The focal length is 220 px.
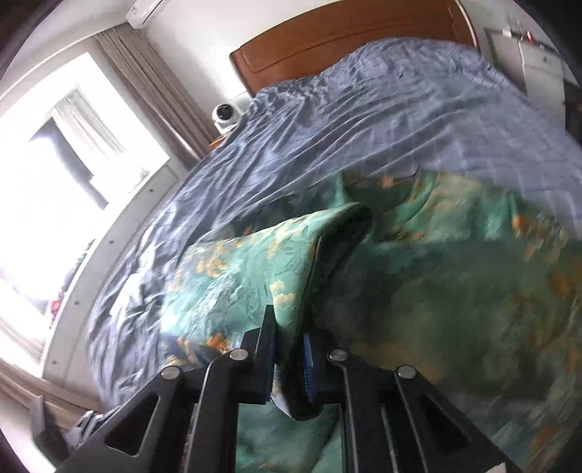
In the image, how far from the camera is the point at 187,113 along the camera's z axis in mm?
2191

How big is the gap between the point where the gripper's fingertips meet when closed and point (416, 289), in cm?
12.6

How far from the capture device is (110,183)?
82.55 inches

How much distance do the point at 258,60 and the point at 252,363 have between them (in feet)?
7.002

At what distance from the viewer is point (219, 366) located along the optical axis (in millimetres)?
68

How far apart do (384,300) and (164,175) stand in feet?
8.931

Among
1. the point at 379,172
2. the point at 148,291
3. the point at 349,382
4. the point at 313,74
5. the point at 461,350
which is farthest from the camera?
the point at 313,74

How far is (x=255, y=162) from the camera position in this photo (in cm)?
67.0

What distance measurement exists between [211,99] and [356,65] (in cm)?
194.3

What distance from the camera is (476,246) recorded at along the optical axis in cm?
16.7

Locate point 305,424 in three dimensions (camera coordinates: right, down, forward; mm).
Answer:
(16, 155, 154)

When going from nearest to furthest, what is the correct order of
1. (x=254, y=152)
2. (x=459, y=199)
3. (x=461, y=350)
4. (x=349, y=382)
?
(x=349, y=382)
(x=461, y=350)
(x=459, y=199)
(x=254, y=152)

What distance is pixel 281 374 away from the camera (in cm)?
8.9

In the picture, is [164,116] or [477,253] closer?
[477,253]

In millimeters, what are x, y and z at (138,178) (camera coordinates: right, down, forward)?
(-1941, -935, 2308)

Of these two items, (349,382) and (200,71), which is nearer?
(349,382)

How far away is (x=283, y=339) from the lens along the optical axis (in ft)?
0.308

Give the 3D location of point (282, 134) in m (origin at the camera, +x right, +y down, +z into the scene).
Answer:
(-0.021, -0.439, 0.757)

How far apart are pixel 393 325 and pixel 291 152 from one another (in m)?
0.545

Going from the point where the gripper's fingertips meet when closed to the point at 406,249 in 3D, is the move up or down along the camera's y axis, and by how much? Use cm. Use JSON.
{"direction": "up", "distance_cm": 3.9}

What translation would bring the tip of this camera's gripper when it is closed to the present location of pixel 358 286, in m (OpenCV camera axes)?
(0.068, -0.002, 0.079)

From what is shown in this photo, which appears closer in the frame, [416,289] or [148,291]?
[416,289]

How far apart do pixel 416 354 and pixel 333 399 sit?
0.125 meters

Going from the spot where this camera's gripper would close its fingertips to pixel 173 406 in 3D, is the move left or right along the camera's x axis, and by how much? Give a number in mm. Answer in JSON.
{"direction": "left", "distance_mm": 36}

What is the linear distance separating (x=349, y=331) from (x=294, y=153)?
0.517 metres

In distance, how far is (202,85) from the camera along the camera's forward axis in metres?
1.968

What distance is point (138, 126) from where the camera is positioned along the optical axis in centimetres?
191.8
